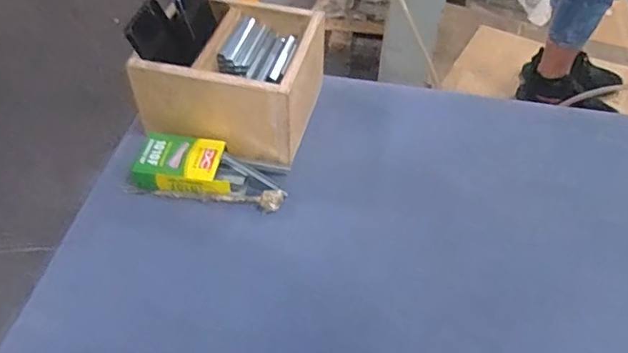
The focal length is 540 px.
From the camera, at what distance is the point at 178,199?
0.70 m

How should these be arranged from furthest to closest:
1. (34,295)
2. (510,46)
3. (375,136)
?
(510,46) > (375,136) > (34,295)

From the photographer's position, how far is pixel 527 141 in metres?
0.80

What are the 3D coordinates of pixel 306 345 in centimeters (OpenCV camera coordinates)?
(-1.0, 18.4, 59.4)

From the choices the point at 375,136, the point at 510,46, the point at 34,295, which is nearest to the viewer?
the point at 34,295

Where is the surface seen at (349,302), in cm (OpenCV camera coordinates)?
(3.9, 14.3, 61.9)

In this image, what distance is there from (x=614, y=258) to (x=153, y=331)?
0.55m

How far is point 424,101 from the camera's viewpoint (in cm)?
82.2

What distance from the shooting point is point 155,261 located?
2.136 feet

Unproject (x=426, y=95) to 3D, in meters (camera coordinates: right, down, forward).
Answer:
(0.168, -0.123, 0.835)

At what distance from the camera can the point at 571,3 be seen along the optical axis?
51.31 inches

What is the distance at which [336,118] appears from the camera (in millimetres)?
784

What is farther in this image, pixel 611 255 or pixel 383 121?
pixel 383 121

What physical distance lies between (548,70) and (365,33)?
0.81m

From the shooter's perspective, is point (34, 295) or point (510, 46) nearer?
point (34, 295)

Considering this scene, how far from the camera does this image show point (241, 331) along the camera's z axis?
0.62 metres

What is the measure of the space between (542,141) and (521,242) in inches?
7.91

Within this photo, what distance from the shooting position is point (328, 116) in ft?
2.60

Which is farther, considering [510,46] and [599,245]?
[510,46]

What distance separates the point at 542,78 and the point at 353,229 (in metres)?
1.09

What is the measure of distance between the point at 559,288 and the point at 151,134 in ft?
1.78

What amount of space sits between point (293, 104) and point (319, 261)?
20.3 centimetres

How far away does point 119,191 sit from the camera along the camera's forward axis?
0.69m
